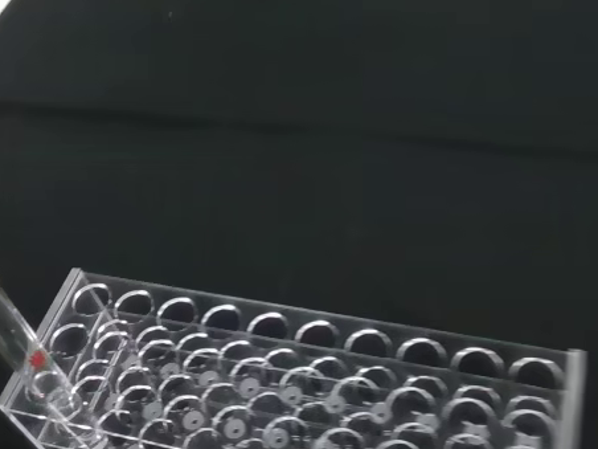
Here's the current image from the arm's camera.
Input: Tell me how far it is between the surface at column 389, row 415 and the surface at column 552, row 7.
Output: approx. 35.6 cm
Input: Tell me how far it is between the surface at column 35, row 276 and the surface at column 351, row 135.
Output: approx. 23.0 cm
Input: Tell me how far it is between the surface at column 121, row 372 and the surface at column 74, row 126.
Output: approx. 23.7 cm
Input: Distance of the surface at column 367, row 447 from the lens?
Output: approx. 40.4 cm
Input: The surface at column 351, row 135 and the surface at column 389, row 415: which one is nearer to the camera?
Output: the surface at column 389, row 415
Input: How far away does the surface at column 35, row 276 sit from the point where this was shot?
Output: approx. 51.8 cm
Input: Which is farther out, the surface at column 552, row 7 or the surface at column 121, row 372?
Output: the surface at column 552, row 7
Input: For this image, determine the depth of the surface at column 74, row 126.
Output: approx. 60.9 cm
